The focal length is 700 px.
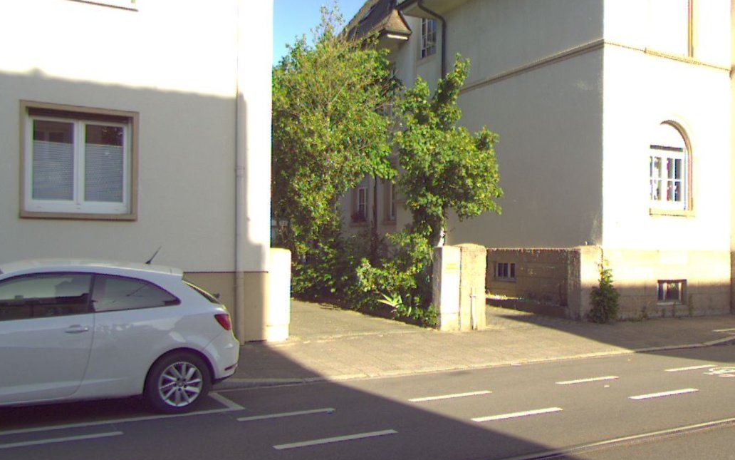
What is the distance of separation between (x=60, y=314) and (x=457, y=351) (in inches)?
237

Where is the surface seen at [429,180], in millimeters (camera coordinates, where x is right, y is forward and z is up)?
(1198, 13450, 919)

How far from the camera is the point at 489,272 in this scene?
18054 mm

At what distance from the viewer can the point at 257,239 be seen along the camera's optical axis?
36.7ft

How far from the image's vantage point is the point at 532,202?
16549mm

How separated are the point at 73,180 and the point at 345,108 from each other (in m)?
9.18

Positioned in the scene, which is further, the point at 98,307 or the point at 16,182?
the point at 16,182

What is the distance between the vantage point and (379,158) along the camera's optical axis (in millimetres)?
21341

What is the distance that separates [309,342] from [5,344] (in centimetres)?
529

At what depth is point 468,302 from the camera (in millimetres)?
12924

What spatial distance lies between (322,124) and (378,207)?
7489 millimetres

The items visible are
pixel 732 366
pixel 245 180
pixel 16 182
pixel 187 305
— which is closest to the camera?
pixel 187 305

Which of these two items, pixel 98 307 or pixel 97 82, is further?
pixel 97 82

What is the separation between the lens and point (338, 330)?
1187 cm

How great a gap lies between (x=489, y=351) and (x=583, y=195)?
18.7ft

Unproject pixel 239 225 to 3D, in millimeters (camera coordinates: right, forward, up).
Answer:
(-1971, 11051, 70)

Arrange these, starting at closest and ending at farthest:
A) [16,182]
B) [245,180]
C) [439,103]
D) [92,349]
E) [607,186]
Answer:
1. [92,349]
2. [16,182]
3. [245,180]
4. [439,103]
5. [607,186]

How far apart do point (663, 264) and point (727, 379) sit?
310 inches

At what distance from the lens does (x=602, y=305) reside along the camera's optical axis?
46.9 feet

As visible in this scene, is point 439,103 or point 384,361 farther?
point 439,103

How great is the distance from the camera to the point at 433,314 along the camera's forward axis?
12701 millimetres

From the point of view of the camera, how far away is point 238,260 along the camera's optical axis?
36.2 feet

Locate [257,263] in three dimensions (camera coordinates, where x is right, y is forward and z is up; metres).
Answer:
(-1.72, 11.19, -0.51)
